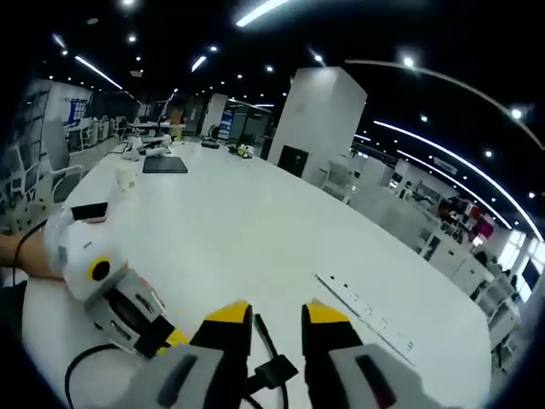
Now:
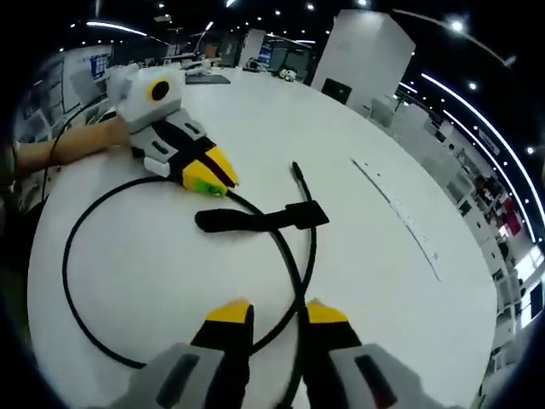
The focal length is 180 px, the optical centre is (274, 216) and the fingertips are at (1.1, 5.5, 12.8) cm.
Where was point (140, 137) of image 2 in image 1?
[95, 313]
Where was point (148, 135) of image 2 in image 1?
[104, 312]
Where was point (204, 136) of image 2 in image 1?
[160, 316]
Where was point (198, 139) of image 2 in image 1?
[155, 320]
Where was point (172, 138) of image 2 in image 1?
[129, 316]
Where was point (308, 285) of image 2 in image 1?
out of view
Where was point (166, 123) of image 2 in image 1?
[118, 293]
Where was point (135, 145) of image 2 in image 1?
[93, 320]
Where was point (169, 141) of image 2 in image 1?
[127, 321]
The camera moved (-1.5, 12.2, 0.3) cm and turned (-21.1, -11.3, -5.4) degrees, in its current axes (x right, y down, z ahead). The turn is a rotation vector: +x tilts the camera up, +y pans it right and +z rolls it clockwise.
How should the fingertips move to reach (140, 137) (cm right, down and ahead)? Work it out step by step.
Same point in image 1: (95, 313)
Lens distortion: too large to triangulate
Estimated depth ~ 14.2 cm
Right of the camera ~ -14.8 cm
Down from the camera ~ -8.7 cm
Offset = (right, down, depth) - fingertips = (-14.8, -8.7, 14.2) - (1.1, 5.5, 12.8) = (-15.9, -14.2, 1.4) cm
If I closed now, would that point be between the fingertips? no
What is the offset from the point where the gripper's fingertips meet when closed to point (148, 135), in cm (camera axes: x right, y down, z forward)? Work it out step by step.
Same point in image 1: (104, 312)
Lens distortion: too large to triangulate
Estimated depth ~ 14.8 cm
Right of the camera ~ -13.9 cm
Down from the camera ~ -8.9 cm
Offset = (right, down, depth) - fingertips = (-13.9, -8.9, 14.8) - (1.1, 5.5, 12.8) = (-15.0, -14.4, 2.0) cm
If I closed now, would that point be between the fingertips? no
